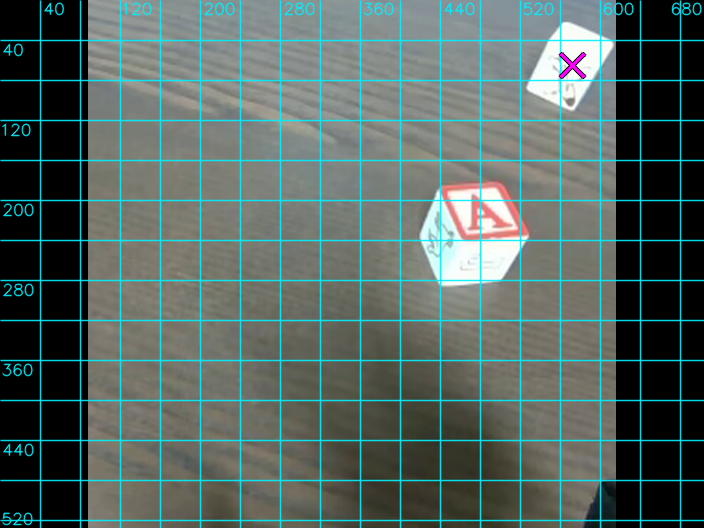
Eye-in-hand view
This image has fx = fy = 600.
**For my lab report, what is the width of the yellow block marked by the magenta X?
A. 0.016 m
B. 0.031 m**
B

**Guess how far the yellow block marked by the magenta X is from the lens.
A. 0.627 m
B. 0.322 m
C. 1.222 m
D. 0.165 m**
B

